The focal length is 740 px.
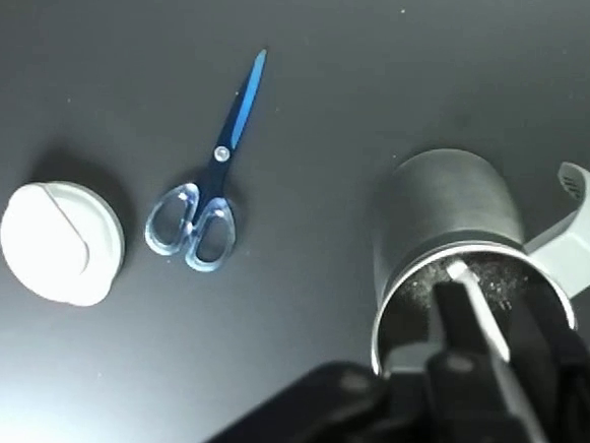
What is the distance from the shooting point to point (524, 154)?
50.7 centimetres

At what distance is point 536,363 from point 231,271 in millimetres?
423

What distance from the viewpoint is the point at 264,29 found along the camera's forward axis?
0.510m

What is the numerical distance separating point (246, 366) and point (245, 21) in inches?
9.94

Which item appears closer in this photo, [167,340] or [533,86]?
[533,86]

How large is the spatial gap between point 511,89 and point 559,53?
0.038 m

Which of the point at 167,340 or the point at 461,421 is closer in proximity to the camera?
the point at 461,421

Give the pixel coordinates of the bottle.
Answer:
(455, 192)

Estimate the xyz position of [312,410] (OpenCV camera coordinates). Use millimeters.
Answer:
(3, 29, 111)

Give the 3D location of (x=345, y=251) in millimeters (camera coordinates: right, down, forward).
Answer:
(38, 22, 540)

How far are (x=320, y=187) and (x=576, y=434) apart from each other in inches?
16.24

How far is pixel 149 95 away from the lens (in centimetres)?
53.2

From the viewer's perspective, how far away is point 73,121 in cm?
54.4

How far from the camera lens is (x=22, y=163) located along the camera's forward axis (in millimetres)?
557

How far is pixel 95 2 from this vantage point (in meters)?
0.521

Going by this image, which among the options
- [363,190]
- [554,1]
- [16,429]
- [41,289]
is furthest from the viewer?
[16,429]

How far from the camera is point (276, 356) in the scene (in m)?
0.567

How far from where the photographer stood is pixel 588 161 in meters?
0.502
